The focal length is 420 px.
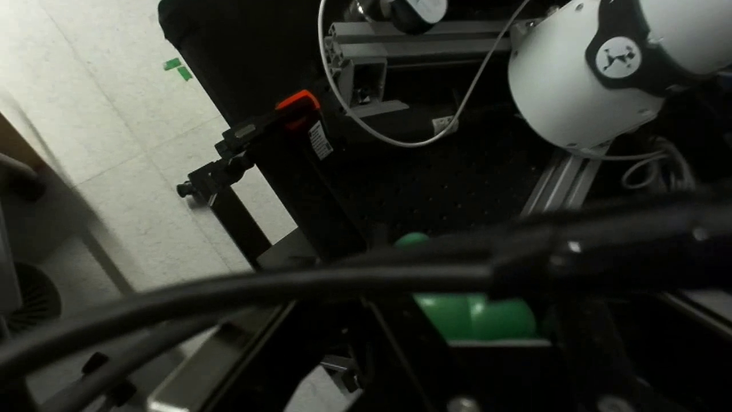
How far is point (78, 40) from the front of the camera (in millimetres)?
1105

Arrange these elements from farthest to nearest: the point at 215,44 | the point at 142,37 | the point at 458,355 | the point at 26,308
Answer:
the point at 142,37, the point at 26,308, the point at 215,44, the point at 458,355

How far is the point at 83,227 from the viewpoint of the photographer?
1011 mm

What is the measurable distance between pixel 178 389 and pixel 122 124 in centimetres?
120.3

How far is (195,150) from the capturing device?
3.733ft

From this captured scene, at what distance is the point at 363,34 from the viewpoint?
1.342 ft

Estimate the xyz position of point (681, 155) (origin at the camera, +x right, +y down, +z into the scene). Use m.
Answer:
(0.393, -0.063, 0.522)

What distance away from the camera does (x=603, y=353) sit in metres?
0.08

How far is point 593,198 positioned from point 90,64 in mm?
1216

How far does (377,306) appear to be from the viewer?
0.10 m

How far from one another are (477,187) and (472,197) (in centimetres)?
1.4

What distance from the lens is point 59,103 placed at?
105.7 cm

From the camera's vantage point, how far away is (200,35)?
1.335 feet

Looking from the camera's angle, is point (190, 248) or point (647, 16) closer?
point (647, 16)

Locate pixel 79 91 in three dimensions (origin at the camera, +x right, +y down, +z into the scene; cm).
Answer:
(-73.5, -29.7, 107.9)

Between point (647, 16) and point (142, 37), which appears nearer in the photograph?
point (647, 16)

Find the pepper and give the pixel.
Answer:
(474, 317)

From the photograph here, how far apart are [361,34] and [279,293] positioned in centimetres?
35.0
